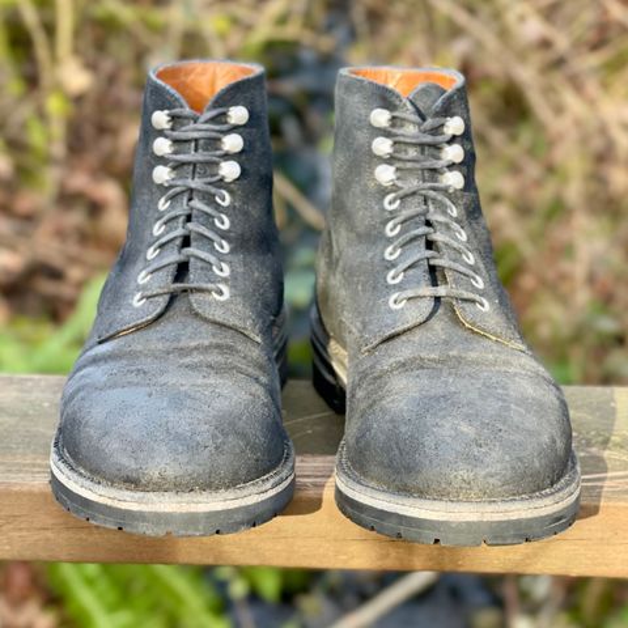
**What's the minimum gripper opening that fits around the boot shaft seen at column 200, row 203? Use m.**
I'd say 0.077 m.

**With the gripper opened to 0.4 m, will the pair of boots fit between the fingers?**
Yes

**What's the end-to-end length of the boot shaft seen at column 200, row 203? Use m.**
I'd say 0.137 m.

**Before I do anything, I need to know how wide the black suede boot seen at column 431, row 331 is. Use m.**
That'd be about 0.104 m.

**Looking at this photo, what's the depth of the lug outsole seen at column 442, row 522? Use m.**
Roughly 0.715 m from the viewpoint.

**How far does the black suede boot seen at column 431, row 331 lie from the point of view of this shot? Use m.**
Somewhere near 0.793 m.

